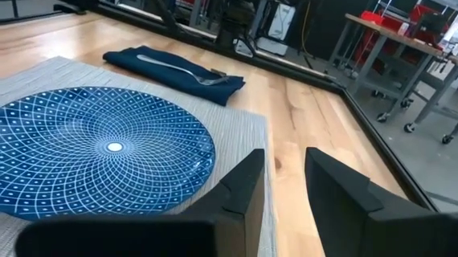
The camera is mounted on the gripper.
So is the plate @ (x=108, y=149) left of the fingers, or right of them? Left.
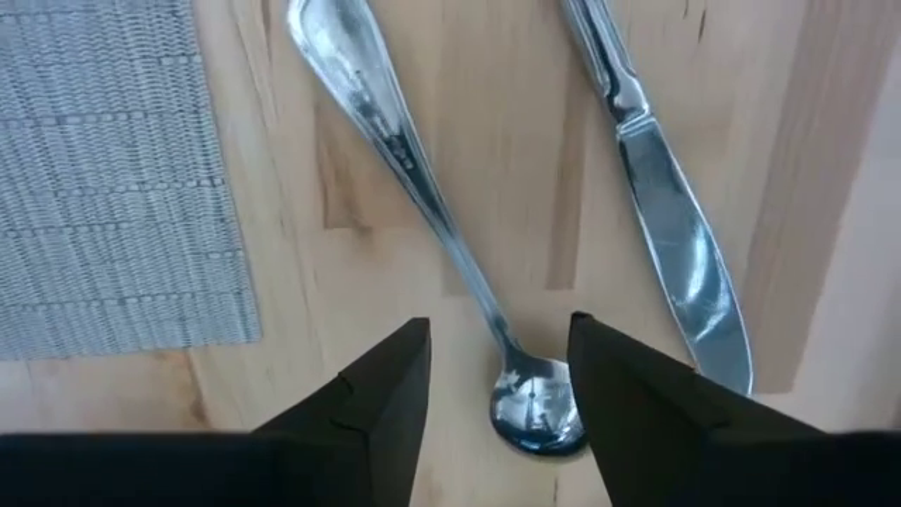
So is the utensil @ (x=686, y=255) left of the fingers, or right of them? Right.
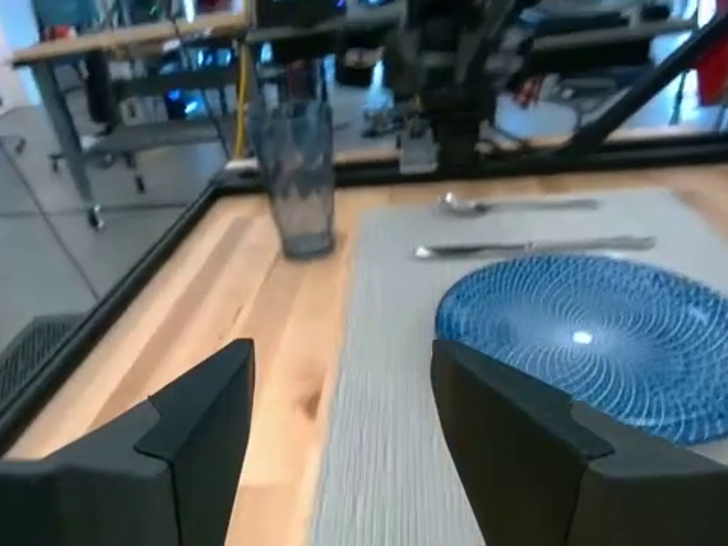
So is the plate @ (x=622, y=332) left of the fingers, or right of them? Right.
